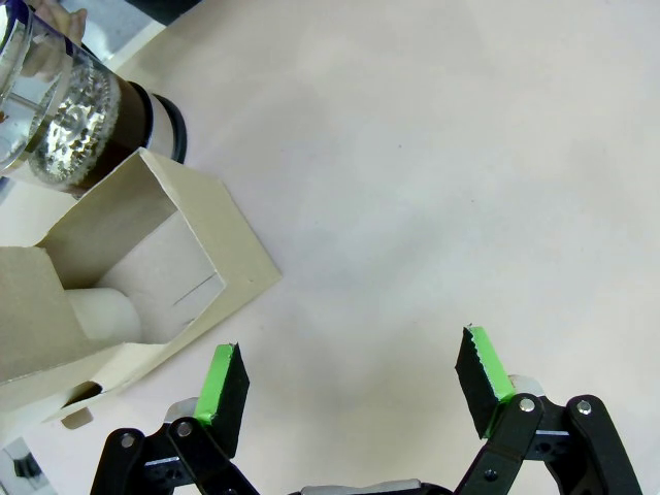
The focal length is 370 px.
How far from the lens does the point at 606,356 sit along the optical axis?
8.16 inches

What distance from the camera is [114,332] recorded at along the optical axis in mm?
226

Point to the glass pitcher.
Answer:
[72, 114]

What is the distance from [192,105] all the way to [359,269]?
174 mm

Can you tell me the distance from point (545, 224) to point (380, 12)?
0.193 m

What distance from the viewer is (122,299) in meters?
0.250

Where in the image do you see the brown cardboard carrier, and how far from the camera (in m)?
(156, 268), 0.253 m

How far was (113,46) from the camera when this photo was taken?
1.316 m

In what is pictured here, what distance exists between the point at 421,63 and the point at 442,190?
0.093 m

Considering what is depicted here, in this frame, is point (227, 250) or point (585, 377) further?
point (585, 377)

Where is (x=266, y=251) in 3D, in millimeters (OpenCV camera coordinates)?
(-41, -1, 243)

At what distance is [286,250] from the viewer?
24.1 cm

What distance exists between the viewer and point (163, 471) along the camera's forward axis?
8.4 centimetres

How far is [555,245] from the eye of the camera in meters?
0.217

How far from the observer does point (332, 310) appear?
23.5 centimetres

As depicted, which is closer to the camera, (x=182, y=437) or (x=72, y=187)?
(x=182, y=437)

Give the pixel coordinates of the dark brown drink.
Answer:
[119, 114]

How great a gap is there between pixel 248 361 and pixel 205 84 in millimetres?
206

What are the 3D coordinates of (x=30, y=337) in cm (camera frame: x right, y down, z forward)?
(-13.1, 3.7, 12.4)

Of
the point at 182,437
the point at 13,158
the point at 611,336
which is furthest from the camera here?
the point at 611,336
